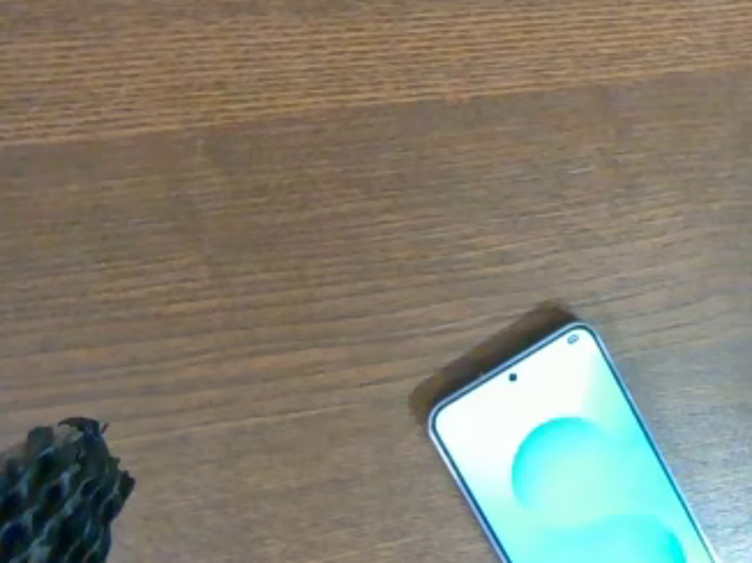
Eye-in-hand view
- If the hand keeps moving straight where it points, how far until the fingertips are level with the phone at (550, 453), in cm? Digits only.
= 13.2
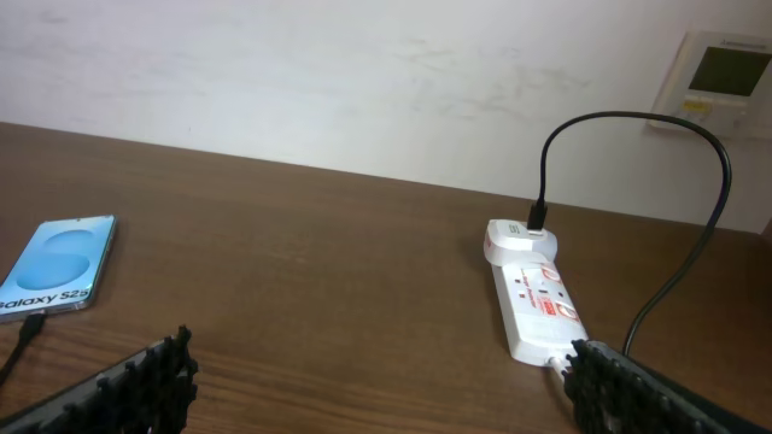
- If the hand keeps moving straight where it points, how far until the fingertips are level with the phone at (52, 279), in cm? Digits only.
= 21.2
